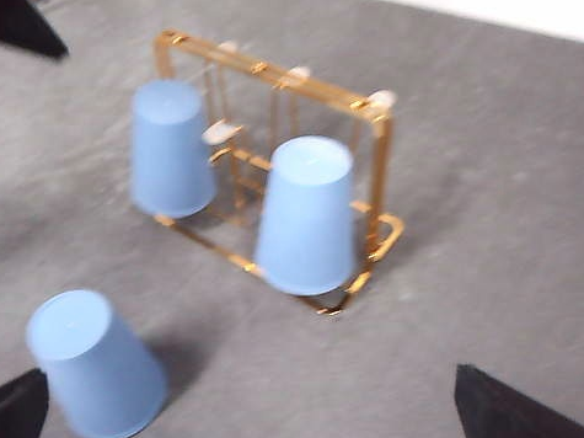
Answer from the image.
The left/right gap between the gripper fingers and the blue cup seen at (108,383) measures 0.100 m to the left.
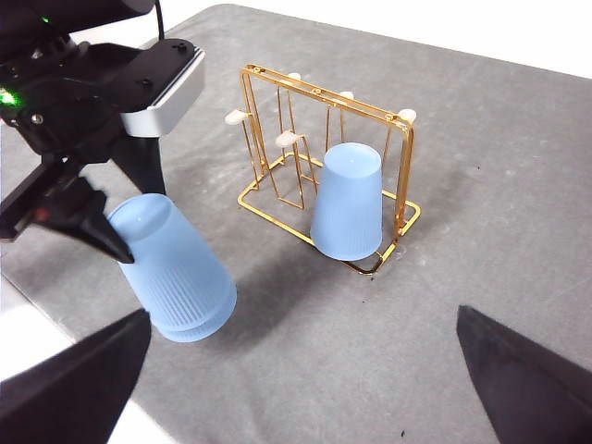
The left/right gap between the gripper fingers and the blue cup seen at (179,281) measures 0.102 m to the left.
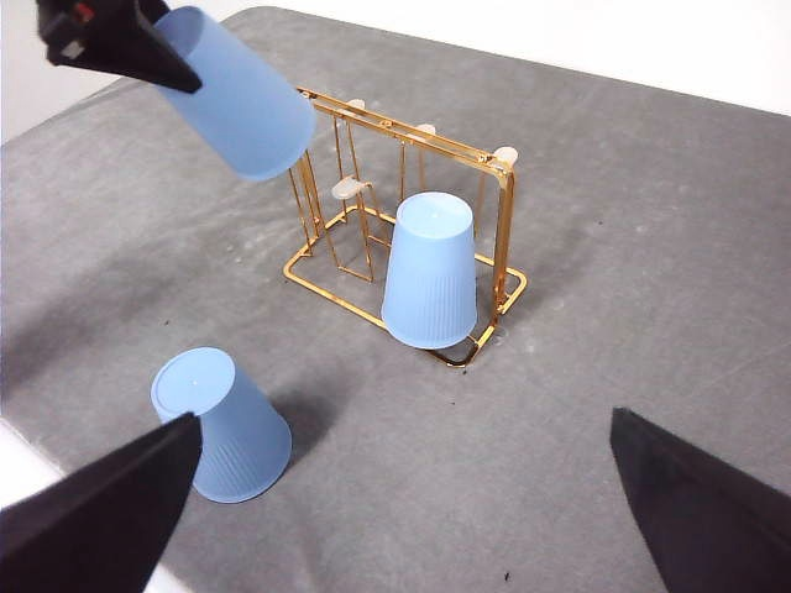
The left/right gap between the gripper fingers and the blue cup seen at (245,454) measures 0.115 m to the left.
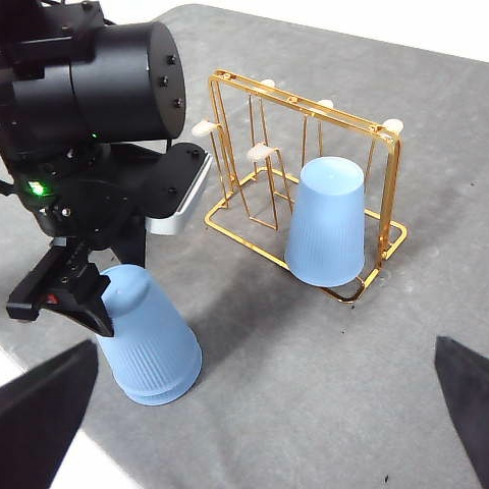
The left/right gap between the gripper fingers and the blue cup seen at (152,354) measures 0.096 m to the left.
